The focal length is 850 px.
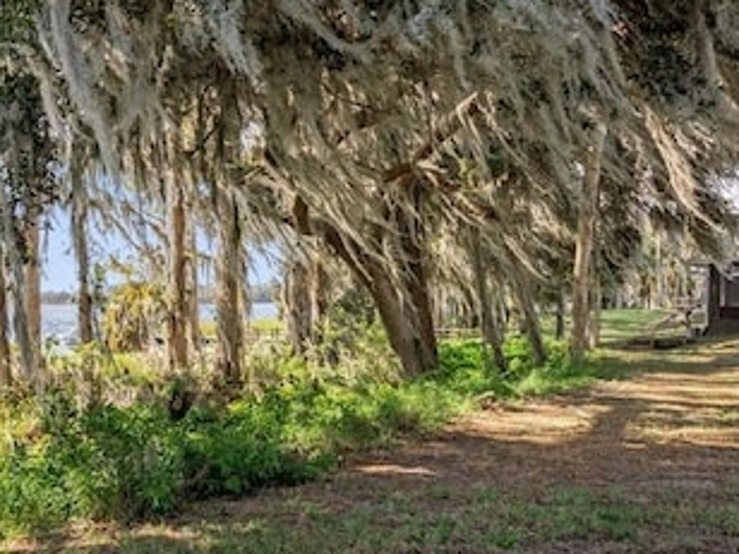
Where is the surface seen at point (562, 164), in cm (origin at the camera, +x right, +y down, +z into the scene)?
(137, -82, 663)

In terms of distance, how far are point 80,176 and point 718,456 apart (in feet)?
14.4

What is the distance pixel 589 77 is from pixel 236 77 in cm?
201

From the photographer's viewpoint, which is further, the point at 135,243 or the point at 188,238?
the point at 188,238

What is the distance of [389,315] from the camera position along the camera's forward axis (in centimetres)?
1043

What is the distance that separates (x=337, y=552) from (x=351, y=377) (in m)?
6.43

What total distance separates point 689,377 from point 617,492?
23.3 feet

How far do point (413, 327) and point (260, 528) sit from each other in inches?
285

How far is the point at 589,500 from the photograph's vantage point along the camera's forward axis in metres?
4.54

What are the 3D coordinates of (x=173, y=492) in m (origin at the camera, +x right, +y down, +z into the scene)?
(-1.05, 1.17, 4.45)

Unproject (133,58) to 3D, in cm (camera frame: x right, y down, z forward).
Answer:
(-129, -119, 454)

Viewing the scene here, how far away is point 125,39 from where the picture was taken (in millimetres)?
4493

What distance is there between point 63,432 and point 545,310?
20.6m

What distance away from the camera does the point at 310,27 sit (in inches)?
188

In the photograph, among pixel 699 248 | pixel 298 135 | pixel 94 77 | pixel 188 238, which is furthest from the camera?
pixel 699 248

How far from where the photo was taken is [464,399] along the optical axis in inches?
329

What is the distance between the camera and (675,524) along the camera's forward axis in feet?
13.4

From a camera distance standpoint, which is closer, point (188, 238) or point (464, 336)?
point (188, 238)

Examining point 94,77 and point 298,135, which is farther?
point 298,135

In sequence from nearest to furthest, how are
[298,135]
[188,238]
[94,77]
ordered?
[94,77]
[298,135]
[188,238]

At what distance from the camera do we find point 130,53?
4.52 metres

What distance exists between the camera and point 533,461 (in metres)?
5.67

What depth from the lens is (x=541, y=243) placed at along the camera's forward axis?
472 inches
